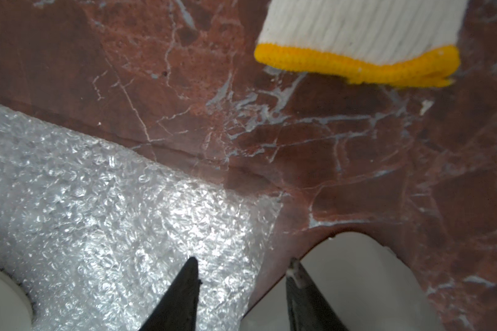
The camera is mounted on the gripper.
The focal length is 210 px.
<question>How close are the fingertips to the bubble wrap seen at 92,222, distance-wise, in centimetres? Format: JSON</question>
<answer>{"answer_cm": 11.6}</answer>
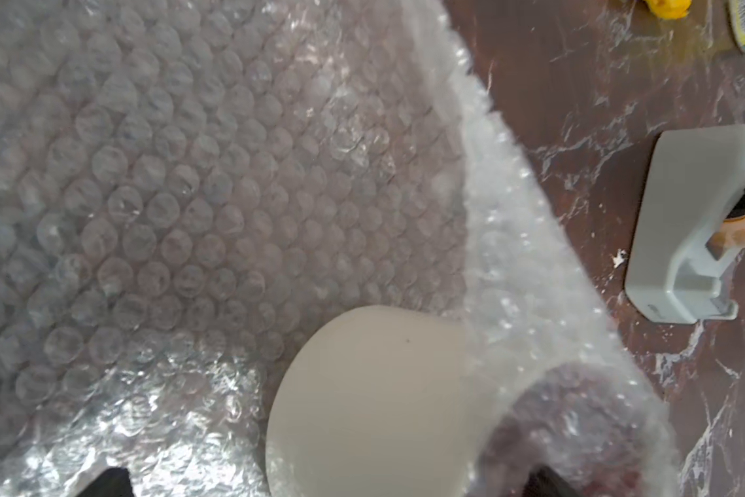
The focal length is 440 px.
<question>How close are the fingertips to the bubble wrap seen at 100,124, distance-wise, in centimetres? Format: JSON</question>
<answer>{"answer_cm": 10.7}</answer>
